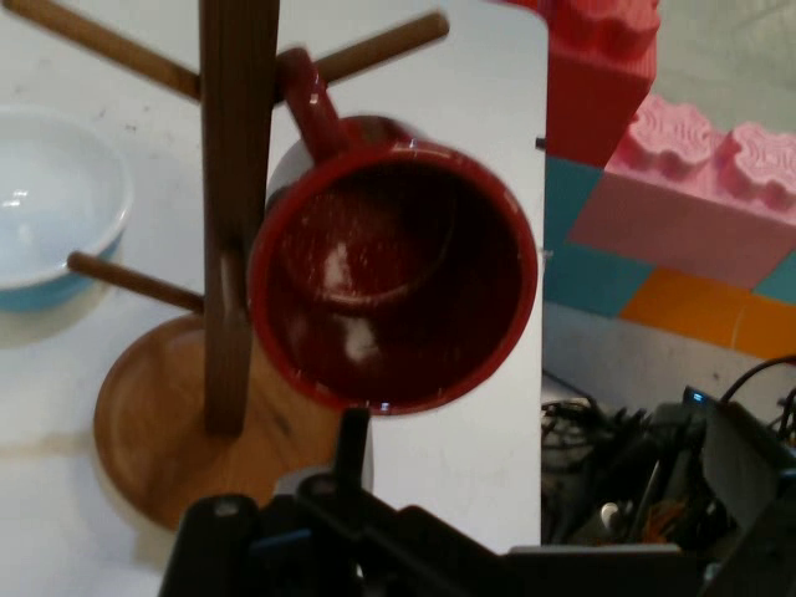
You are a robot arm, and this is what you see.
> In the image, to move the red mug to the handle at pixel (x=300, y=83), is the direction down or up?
up
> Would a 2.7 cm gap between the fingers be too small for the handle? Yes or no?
No
